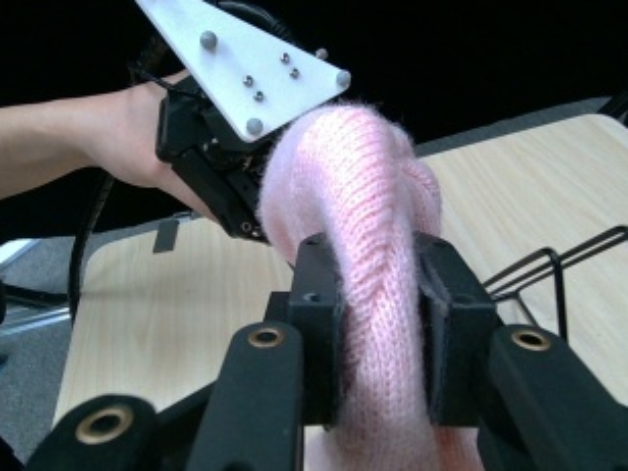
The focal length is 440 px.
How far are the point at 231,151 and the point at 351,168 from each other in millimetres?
134

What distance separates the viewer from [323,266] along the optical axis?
0.089 meters

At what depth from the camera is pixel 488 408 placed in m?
0.071

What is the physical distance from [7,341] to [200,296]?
123.0cm

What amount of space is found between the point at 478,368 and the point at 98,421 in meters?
0.058

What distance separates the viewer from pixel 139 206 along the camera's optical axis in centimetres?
135.3

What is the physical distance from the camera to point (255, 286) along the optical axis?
0.414 m

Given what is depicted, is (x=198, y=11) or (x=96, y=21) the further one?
(x=96, y=21)

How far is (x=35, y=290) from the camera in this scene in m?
1.332

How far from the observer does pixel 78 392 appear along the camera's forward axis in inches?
14.56

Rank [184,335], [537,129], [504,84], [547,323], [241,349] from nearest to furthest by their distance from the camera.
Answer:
[241,349], [547,323], [184,335], [537,129], [504,84]

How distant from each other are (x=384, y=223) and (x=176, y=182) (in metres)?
0.192

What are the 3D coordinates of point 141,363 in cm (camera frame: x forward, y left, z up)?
(37.8, 14.5, -10.9)

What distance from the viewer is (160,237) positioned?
48.5cm

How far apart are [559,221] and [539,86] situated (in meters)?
1.029

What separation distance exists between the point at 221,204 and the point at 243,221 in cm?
1.5

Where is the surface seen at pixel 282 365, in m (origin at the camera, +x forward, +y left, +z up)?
(0.063, 0.004, -0.019)

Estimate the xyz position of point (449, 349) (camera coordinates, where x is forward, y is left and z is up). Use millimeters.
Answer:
(76, -23, -20)

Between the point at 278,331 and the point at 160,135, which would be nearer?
the point at 278,331

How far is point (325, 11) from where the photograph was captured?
3.213 feet

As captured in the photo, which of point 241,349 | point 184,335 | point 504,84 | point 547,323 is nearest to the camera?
point 241,349

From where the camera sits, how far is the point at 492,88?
1.212 metres

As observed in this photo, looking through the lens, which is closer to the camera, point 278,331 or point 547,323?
point 278,331
